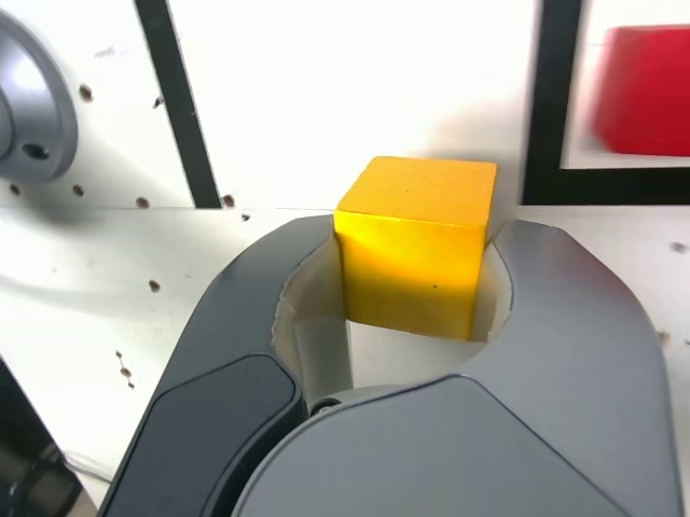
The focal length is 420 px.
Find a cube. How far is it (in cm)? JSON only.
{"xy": [416, 243], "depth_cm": 10.6}
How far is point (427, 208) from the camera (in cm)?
10.8
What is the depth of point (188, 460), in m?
0.061
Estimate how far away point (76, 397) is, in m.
0.420
